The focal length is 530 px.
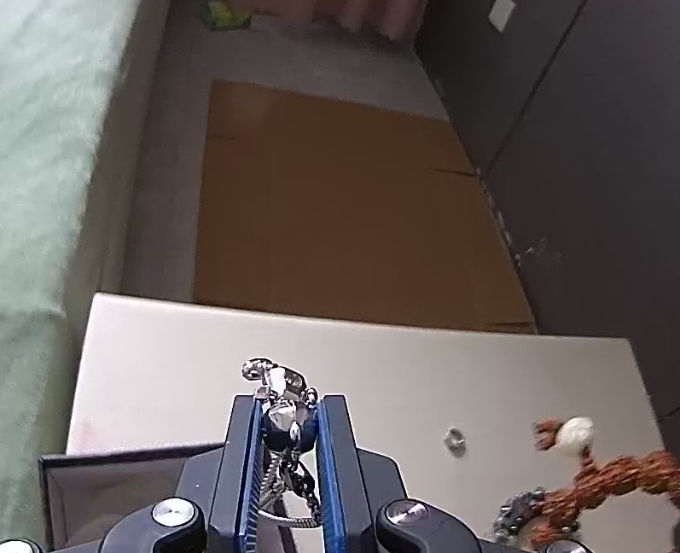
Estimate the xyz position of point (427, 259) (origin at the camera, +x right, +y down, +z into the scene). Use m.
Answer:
(0.181, -0.035, 1.069)

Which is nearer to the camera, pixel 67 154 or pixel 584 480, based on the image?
pixel 584 480

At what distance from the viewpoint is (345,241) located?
1.034 metres

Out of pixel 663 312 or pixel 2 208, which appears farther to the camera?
pixel 663 312

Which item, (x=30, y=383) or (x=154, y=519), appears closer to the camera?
(x=154, y=519)

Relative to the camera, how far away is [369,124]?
131.3 centimetres

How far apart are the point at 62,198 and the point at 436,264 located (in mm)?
819

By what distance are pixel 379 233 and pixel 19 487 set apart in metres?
0.906

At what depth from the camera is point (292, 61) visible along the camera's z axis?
1408 millimetres

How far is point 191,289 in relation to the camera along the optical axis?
0.859 meters

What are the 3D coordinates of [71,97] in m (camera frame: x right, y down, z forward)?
(-0.247, -0.169, 0.424)

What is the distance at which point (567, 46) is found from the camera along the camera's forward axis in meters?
0.966

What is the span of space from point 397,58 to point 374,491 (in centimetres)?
169.4

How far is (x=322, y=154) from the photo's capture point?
1.177 metres

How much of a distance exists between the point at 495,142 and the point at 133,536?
4.238 feet

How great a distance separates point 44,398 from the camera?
10.40 inches

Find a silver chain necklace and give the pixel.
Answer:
(282,434)

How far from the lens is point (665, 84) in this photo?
72.9 centimetres

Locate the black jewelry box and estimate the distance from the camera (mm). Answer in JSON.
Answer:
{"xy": [146, 473], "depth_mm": 218}
